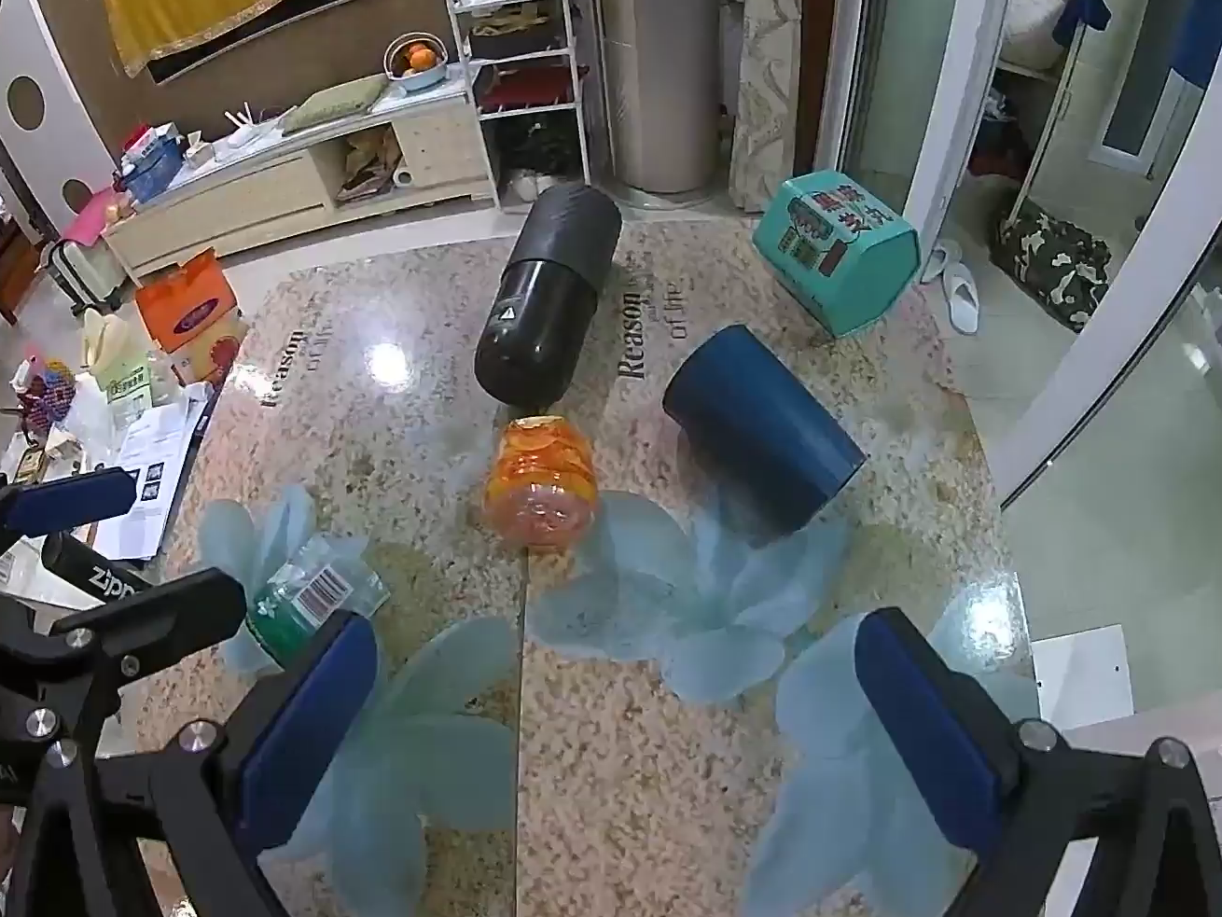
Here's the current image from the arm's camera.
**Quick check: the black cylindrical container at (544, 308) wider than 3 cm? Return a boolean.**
True

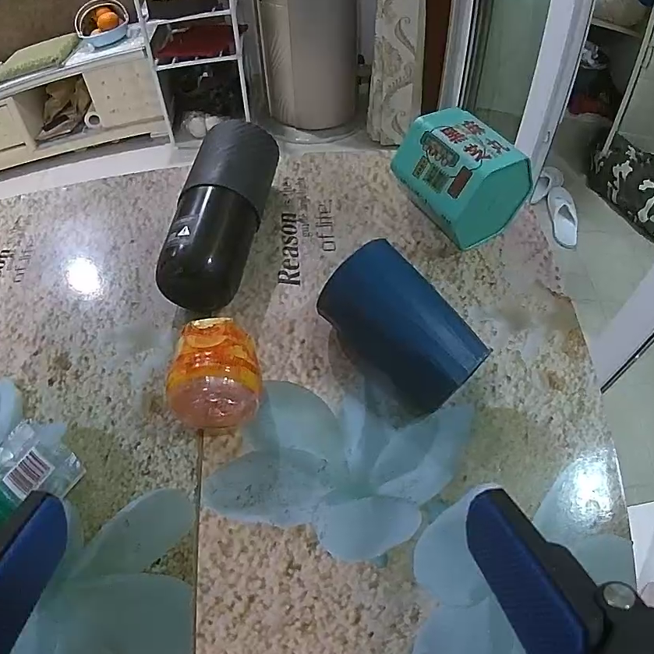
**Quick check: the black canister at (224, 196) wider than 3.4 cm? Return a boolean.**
True

